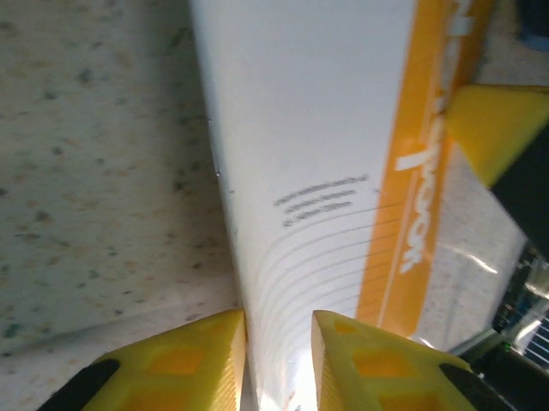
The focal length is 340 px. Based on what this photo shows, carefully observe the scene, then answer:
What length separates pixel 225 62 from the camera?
7.9 centimetres

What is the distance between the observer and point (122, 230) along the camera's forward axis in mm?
83

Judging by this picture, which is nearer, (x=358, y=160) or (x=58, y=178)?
(x=58, y=178)

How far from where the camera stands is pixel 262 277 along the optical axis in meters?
0.111

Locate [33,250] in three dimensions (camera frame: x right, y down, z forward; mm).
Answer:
(-53, 10, 73)

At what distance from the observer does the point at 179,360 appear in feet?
0.226

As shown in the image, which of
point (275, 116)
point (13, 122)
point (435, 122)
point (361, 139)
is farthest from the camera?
point (435, 122)

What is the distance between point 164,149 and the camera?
0.081 meters

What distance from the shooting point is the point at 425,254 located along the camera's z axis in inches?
7.45

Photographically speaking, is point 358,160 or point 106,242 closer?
point 106,242

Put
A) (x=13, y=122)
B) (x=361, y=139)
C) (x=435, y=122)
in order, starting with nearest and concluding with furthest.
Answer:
1. (x=13, y=122)
2. (x=361, y=139)
3. (x=435, y=122)

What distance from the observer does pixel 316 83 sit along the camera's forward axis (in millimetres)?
95

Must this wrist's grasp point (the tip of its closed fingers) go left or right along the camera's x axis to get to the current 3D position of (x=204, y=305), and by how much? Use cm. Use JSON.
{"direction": "left", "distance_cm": 2.4}

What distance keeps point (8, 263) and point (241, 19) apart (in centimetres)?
7.5

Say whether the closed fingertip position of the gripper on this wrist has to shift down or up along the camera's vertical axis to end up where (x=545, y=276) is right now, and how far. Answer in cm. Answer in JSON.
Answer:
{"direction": "down", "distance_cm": 4.5}

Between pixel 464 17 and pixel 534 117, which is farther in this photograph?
pixel 464 17

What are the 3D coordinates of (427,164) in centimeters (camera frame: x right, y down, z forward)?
(6.8, -1.8, 14.8)

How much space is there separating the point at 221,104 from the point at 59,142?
0.036 m

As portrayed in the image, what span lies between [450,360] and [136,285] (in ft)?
0.254

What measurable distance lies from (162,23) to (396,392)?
85 mm

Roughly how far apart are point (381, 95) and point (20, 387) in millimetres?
134

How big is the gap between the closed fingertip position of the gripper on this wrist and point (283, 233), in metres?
0.030

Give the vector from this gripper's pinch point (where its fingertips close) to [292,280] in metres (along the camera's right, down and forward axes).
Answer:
(0.005, -0.007, 0.029)

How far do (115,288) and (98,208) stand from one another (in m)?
0.024

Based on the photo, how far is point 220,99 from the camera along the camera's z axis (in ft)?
0.269

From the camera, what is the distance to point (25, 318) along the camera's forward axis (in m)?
0.078

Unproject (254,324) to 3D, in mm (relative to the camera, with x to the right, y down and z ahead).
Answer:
(-7, 40, 111)
